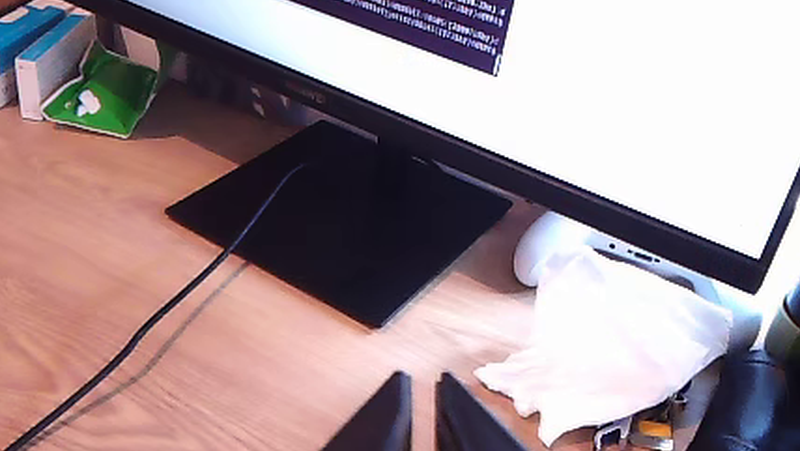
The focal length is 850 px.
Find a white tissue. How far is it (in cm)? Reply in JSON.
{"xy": [623, 335], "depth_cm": 47.9}
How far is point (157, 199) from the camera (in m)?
0.62
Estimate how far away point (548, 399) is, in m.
0.48
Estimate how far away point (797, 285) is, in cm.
51.4
